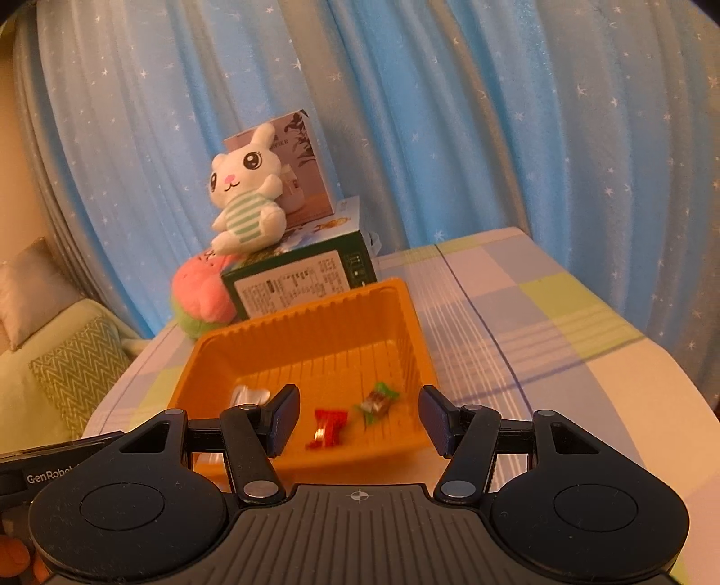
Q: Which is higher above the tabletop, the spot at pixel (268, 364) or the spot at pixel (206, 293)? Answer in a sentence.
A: Of the spot at pixel (268, 364) and the spot at pixel (206, 293), the spot at pixel (206, 293) is higher.
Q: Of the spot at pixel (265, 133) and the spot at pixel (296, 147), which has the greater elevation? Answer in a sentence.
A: Of the spot at pixel (265, 133) and the spot at pixel (296, 147), the spot at pixel (265, 133) is higher.
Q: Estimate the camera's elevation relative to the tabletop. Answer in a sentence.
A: The lens's height over the tabletop is 239 millimetres.
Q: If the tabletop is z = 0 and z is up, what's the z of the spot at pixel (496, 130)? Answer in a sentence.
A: Relative to the tabletop, the height of the spot at pixel (496, 130) is 195 millimetres.
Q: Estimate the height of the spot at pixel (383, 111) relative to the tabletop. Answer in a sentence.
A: The spot at pixel (383, 111) is 273 millimetres above the tabletop.
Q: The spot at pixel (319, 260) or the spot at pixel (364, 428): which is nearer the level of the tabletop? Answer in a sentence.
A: Of the spot at pixel (319, 260) and the spot at pixel (364, 428), the spot at pixel (364, 428) is lower.
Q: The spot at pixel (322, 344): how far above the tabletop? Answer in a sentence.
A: The spot at pixel (322, 344) is 25 millimetres above the tabletop.
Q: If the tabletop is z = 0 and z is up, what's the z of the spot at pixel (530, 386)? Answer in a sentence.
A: Relative to the tabletop, the height of the spot at pixel (530, 386) is 0 millimetres.
